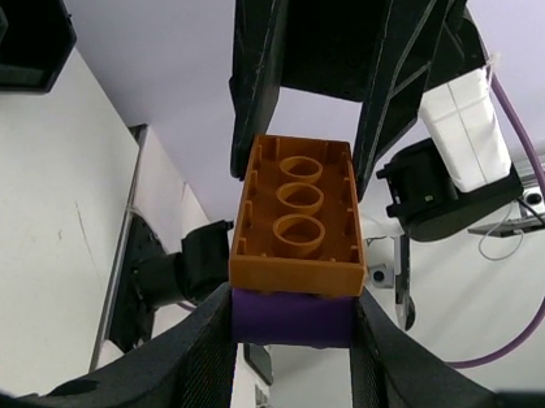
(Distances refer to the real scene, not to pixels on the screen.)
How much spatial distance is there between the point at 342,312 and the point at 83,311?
0.470 meters

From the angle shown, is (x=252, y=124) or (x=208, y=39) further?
(x=208, y=39)

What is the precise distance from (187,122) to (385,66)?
67.4cm

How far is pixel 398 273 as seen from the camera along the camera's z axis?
0.842 meters

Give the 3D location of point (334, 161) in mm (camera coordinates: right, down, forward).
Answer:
(20, -13, 161)

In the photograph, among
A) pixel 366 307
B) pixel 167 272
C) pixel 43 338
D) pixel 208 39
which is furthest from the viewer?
pixel 208 39

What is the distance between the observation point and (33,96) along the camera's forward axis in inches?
22.17

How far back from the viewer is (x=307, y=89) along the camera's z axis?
214 mm

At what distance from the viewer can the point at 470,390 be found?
0.232 feet

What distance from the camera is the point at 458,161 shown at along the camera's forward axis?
44.2 cm

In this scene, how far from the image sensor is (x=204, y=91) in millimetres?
781

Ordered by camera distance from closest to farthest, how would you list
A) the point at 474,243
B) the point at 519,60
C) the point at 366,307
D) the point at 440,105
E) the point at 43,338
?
the point at 366,307 < the point at 440,105 < the point at 43,338 < the point at 519,60 < the point at 474,243

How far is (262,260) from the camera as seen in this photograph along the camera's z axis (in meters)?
0.124

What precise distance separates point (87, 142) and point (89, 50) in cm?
15.6

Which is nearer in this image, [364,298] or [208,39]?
[364,298]

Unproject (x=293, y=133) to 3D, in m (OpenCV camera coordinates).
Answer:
(0.036, -0.116, 0.844)

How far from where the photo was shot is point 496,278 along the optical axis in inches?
52.64

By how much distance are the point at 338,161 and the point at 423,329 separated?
1445 millimetres

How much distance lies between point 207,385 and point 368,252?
0.980m

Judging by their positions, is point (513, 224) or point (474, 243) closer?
point (513, 224)

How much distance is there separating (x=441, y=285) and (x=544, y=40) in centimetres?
74.4

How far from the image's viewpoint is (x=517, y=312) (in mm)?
1453

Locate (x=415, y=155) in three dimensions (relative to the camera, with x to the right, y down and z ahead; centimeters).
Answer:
(14.6, -5.0, 51.3)
